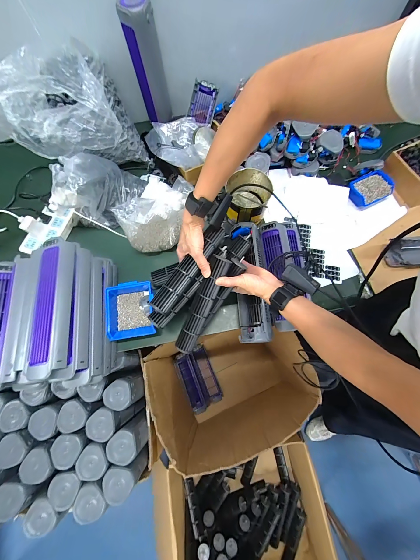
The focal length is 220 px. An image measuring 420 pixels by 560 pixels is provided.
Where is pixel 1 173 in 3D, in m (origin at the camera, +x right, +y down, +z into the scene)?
(-0.699, -0.358, 0.726)

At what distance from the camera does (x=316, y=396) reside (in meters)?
0.717

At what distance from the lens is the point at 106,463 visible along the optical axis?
575mm

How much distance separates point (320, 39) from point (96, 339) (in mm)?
1084

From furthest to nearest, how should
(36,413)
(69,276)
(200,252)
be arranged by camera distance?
(36,413) > (69,276) > (200,252)

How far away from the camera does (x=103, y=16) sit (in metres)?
0.580

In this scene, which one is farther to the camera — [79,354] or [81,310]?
[81,310]

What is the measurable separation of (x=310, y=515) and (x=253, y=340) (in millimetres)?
926

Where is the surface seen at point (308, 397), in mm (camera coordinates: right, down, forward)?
(343, 408, 769)

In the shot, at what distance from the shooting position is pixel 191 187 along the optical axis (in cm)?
69.2

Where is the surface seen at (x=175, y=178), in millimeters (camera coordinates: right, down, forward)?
(-108, -322, 685)

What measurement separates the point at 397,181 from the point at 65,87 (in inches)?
39.32

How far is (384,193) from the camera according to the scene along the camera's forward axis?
638 millimetres

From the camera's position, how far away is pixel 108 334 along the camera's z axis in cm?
53.6

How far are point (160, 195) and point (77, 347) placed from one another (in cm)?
47.3

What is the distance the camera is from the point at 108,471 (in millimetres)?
568

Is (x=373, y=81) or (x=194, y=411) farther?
(x=194, y=411)

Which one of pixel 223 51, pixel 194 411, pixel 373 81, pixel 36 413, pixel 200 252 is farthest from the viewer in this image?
pixel 194 411

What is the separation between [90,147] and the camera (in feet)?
1.886

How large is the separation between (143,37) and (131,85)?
0.909 feet

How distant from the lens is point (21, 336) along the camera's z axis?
1.552ft

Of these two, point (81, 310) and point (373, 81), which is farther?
point (81, 310)

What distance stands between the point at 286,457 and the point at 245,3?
1.590 metres
